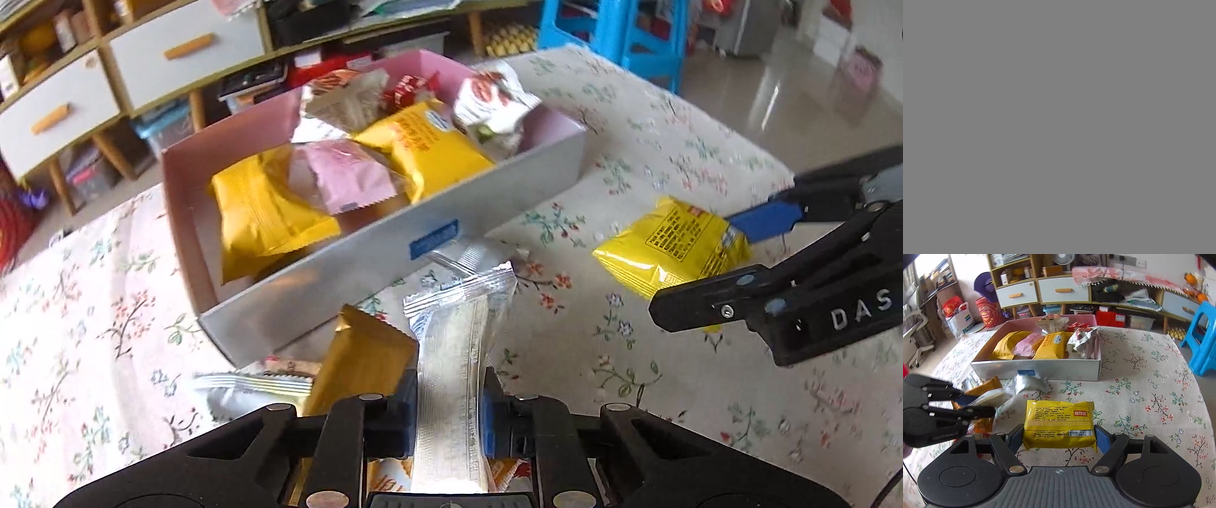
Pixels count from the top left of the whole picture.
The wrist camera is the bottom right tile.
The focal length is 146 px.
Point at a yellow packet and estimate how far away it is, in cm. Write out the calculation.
Position in the image: (1059, 424)
Edge pixels: (1023, 425), (1093, 426)
Size in the image = √((1093 - 1023)² + (426 - 425)²) = 70 px
Physical size ≈ 6.5 cm
Depth = focal length · physical size / size in the image = 146 · 6.5 / 70 = 13.6 cm
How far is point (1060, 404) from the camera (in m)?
0.144
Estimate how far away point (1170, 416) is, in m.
0.184
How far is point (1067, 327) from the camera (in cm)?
34.2
